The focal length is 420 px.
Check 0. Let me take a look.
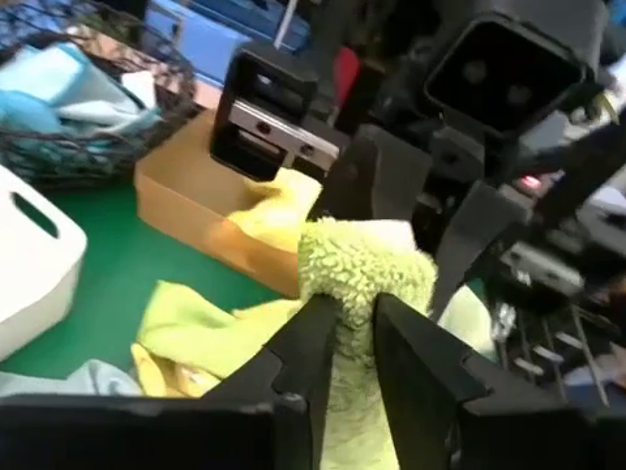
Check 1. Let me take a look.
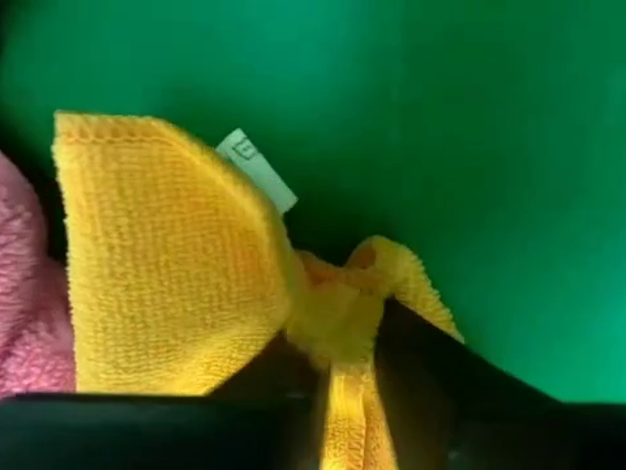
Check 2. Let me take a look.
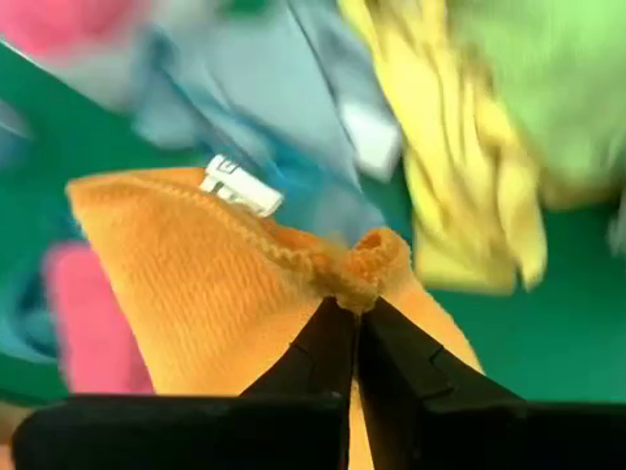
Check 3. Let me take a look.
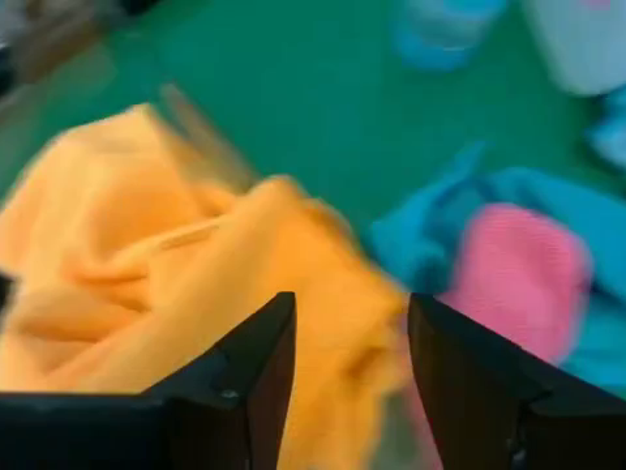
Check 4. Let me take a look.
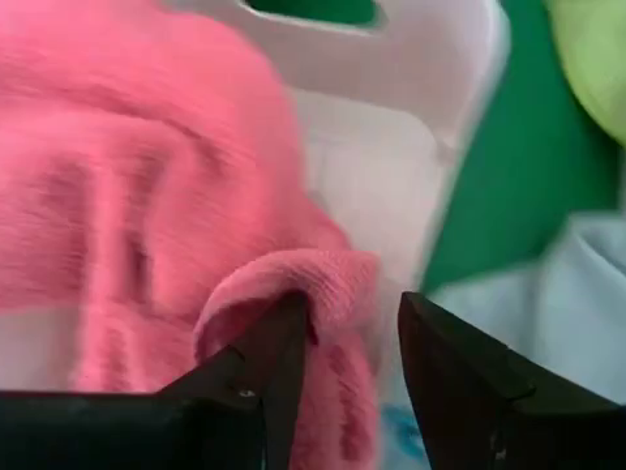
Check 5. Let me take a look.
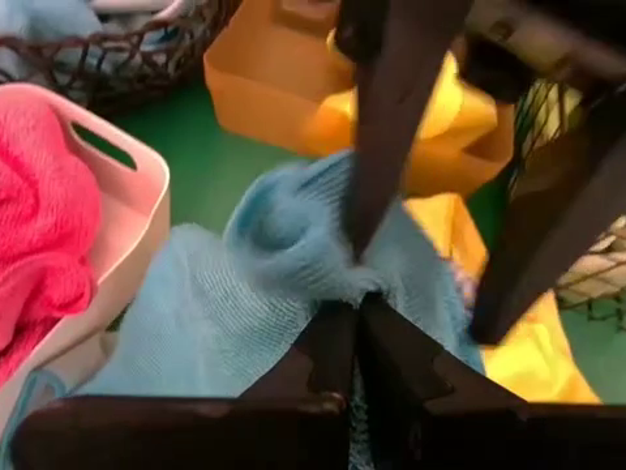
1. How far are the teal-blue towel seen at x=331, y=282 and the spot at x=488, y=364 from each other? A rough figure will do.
About 180 millimetres.
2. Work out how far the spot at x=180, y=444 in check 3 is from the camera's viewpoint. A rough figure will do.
About 37 millimetres.
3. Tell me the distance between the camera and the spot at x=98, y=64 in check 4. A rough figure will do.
About 116 millimetres.
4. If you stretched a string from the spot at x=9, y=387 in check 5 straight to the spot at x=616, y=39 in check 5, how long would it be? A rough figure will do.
About 277 millimetres.
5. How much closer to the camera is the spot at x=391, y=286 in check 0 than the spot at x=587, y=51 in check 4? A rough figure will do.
68 millimetres.
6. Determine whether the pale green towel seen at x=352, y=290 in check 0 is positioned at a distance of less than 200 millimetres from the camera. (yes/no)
Yes.
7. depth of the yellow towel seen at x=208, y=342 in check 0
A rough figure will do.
About 319 millimetres.
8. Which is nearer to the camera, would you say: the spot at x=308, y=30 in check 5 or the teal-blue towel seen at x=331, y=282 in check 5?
The teal-blue towel seen at x=331, y=282 in check 5.
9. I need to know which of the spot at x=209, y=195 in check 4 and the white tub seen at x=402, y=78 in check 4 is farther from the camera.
The white tub seen at x=402, y=78 in check 4.
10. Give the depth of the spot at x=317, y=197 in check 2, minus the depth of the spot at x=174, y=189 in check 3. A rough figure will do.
68 millimetres.
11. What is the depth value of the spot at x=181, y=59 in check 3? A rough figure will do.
About 289 millimetres.
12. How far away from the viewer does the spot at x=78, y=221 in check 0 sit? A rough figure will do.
About 419 millimetres.
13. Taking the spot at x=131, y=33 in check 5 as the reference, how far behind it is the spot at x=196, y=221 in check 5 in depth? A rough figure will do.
About 63 millimetres.
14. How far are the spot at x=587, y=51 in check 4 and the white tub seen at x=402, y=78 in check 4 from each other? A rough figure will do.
About 79 millimetres.
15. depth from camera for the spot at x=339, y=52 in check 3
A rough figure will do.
About 292 millimetres.
